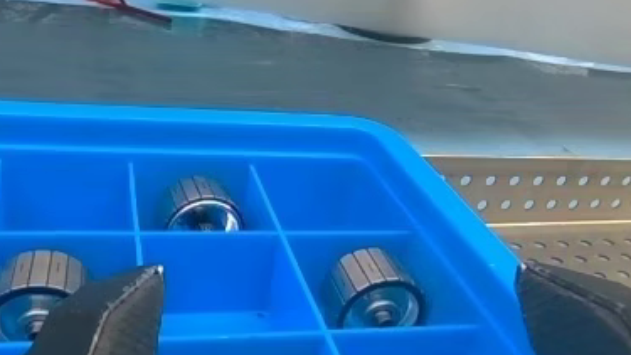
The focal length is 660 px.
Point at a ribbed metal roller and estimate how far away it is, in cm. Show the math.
Position in the image: (369, 291)
Endpoints: (325, 287), (418, 287)
Apparent span = 418 - 325 = 93 px
Physical span ≈ 3.2 cm
Distance from the camera = focal length * physical span / apparent span = 660 * 3.2 / 93 = 22.7 cm
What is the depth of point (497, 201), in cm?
36.5
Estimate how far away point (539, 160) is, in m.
0.37
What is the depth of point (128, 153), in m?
0.27
